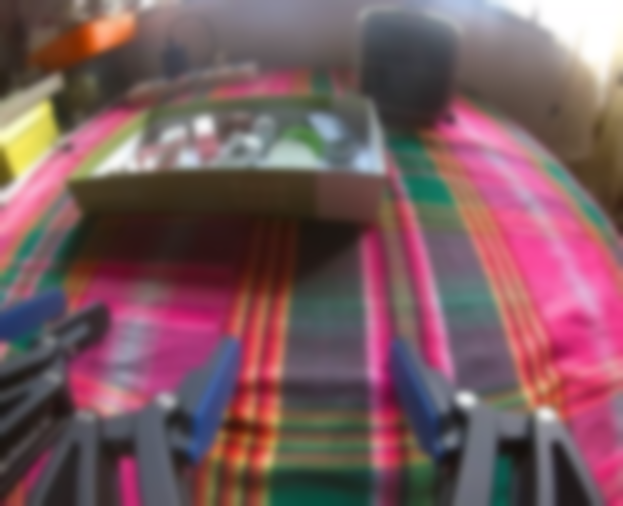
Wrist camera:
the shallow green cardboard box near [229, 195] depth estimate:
17.2 centimetres
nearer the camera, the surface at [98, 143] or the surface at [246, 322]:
the surface at [246, 322]
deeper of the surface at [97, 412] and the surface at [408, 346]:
the surface at [408, 346]
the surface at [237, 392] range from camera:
10.9 centimetres
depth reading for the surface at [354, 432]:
9.8 centimetres
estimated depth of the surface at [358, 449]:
9.3 centimetres
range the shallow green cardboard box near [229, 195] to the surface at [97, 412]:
13.9 centimetres
